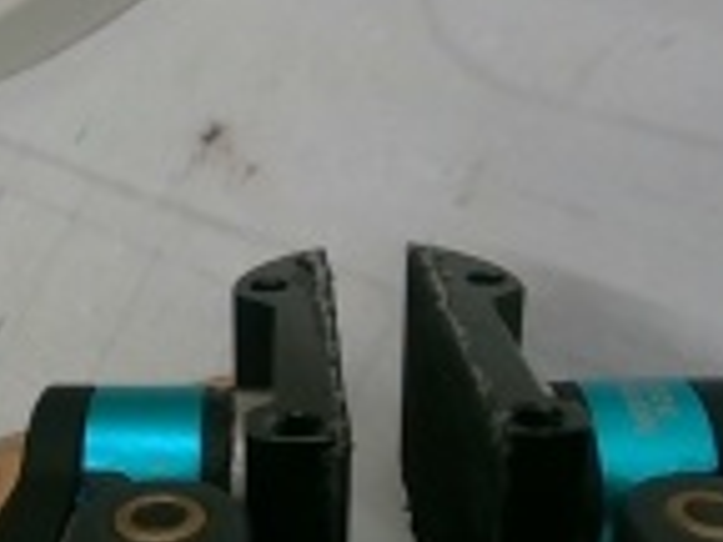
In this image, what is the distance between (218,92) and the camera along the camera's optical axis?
152 millimetres

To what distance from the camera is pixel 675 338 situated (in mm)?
107

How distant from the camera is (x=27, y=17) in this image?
16.9 centimetres

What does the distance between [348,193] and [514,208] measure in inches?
0.87

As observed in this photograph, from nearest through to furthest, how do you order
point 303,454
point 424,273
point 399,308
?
point 303,454 < point 424,273 < point 399,308

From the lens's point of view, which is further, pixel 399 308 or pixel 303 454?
pixel 399 308

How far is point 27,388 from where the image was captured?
15.1 cm

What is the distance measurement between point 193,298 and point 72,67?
5.3 cm

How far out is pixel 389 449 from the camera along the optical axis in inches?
4.31

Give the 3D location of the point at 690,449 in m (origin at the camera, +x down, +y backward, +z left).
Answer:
(0.013, -0.079, -0.023)

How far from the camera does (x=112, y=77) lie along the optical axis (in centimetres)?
16.6

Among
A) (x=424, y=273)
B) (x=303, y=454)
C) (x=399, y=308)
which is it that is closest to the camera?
(x=303, y=454)

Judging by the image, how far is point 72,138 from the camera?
0.543ft

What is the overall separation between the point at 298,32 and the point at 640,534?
0.320 feet

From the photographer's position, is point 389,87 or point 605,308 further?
point 389,87

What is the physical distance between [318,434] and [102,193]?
0.096 metres

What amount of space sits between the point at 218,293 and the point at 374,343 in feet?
0.083

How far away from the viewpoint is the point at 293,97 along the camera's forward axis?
144mm

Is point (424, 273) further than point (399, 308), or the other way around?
point (399, 308)

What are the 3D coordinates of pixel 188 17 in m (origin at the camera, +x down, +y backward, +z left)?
(-0.038, -0.162, 0.026)

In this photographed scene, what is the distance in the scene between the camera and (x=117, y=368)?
0.143 metres

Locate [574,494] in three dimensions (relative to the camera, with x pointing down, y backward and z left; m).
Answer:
(0.015, -0.075, -0.014)
